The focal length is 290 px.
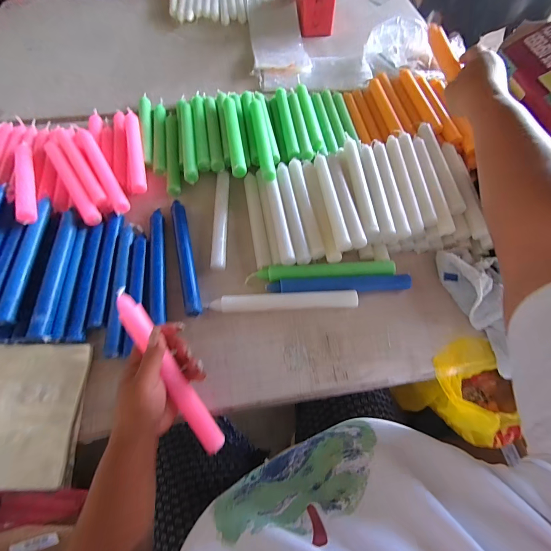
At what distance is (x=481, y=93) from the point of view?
0.330 m

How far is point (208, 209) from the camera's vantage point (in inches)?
19.28

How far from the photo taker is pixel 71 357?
0.378 m

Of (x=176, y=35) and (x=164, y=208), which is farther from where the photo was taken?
(x=176, y=35)

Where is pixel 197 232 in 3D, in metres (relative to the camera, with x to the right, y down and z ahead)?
(-0.124, -0.069, 0.467)

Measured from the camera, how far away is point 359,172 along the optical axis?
1.558 feet

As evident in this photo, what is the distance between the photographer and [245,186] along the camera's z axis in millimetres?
509

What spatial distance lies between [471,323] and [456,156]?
290 mm

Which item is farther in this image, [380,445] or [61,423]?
[61,423]

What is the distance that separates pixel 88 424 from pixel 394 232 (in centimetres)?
46.7

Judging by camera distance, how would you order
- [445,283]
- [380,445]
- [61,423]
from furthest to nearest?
1. [445,283]
2. [61,423]
3. [380,445]

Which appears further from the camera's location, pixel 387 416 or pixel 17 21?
pixel 17 21

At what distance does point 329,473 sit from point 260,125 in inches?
20.46

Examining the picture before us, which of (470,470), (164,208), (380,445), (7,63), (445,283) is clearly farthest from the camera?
(7,63)

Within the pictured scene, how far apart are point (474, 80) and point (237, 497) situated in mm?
515

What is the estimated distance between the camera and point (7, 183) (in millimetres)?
470

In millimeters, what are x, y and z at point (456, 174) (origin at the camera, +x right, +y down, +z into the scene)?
(295, -164, 464)

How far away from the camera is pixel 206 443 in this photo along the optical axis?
334mm

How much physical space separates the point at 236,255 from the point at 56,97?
0.585 m

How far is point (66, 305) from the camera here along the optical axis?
398mm

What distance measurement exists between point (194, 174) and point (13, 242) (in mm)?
275

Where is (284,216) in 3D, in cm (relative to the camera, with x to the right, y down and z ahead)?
(1.5, -9.2, 45.2)

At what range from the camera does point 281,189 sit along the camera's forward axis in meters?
0.478
